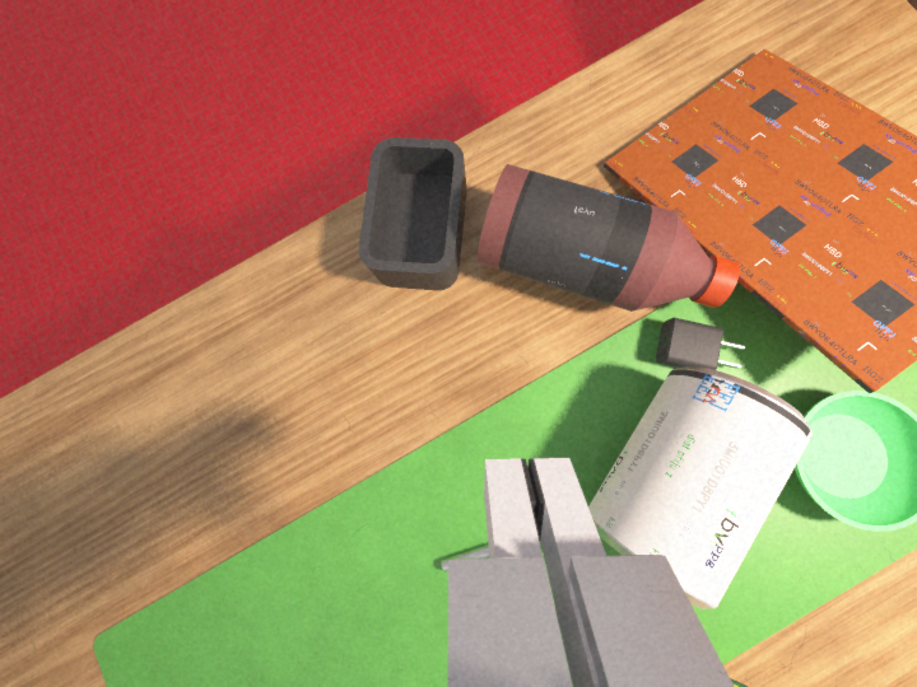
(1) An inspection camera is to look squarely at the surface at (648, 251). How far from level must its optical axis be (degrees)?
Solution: Approx. 75 degrees
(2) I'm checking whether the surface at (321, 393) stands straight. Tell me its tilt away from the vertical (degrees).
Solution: Approx. 90 degrees
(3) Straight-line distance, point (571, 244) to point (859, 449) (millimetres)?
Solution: Approx. 228 mm
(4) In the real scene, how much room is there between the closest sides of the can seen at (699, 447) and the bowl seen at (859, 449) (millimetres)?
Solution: Approx. 14 mm
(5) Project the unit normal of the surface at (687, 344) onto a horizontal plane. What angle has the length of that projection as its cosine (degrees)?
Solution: Approx. 90 degrees
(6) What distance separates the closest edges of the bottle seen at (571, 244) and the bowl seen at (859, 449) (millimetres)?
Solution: Approx. 84 mm
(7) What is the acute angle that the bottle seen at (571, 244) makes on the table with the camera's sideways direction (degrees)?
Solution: Approx. 20 degrees
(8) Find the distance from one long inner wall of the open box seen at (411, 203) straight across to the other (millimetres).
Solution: Approx. 51 mm
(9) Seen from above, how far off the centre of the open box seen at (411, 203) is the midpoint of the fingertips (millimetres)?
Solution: Approx. 167 mm
